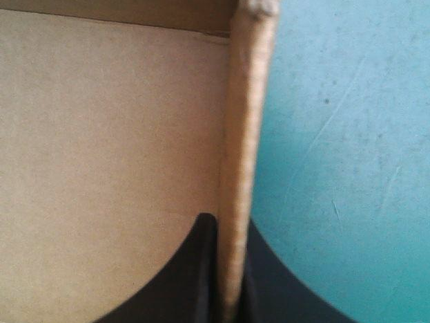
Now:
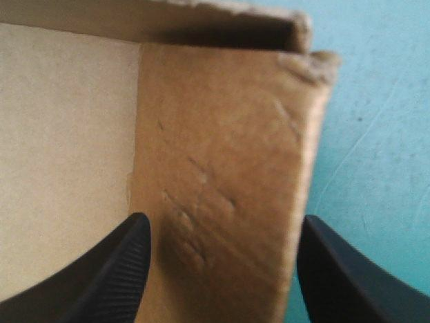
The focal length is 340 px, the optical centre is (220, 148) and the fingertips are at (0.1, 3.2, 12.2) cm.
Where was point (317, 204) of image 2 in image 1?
[287, 190]
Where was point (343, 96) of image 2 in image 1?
[309, 78]
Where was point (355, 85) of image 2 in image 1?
[321, 66]
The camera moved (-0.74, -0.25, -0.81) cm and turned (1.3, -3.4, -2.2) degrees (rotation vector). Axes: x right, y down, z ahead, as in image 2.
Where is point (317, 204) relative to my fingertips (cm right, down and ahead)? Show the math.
Match in image 1: (287, 190)
Lens distortion: small
With the camera's turn undone = (287, 190) rotated by (-1.3, 3.4, 2.2) degrees = (307, 201)
Parallax in x = 307 - 317 = -10 px
Pixels from centre = 307 - 220 = 87 px
Depth = (focal length * move right - pixels from centre * move ahead) / parallax = (340 * (-0.74) - 87 * (-0.81)) / (-10) = (-251.6 - (-70.47)) / (-10) = -181.13 / (-10) = 18.1 cm
Right of the camera = (x - centre x) * depth / focal length = (317 - 220) * 18.1 / 340 = 5.2 cm
Down from the camera = (y - centre y) * depth / focal length = (204 - 148) * 18.1 / 340 = 3.0 cm
From the fingertips = (right, down, depth) - fingertips = (5.2, 3.0, 18.1) - (0.1, 3.2, 12.2) = (5.1, -0.2, 5.9) cm
If I closed now, would that point be between the fingertips? no
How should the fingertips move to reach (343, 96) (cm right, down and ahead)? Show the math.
Match in image 1: (309, 78)
Lens distortion: small
With the camera's turn undone = (309, 78) rotated by (-1.3, 3.4, 2.2) degrees = (333, 89)
Parallax in x = 333 - 343 = -10 px
Pixels from centre = 333 - 220 = 113 px
Depth = (focal length * move right - pixels from centre * move ahead) / parallax = (340 * (-0.74) - 113 * (-0.81)) / (-10) = (-251.6 - (-91.53)) / (-10) = -160.07 / (-10) = 16.0 cm
Right of the camera = (x - centre x) * depth / focal length = (343 - 220) * 16.0 / 340 = 5.8 cm
Down from the camera = (y - centre y) * depth / focal length = (96 - 148) * 16.0 / 340 = -2.4 cm
From the fingertips = (right, down, depth) - fingertips = (5.8, -2.4, 16.0) - (0.1, 3.2, 12.2) = (5.7, -5.6, 3.8) cm
If I closed now, would that point be between the fingertips? no
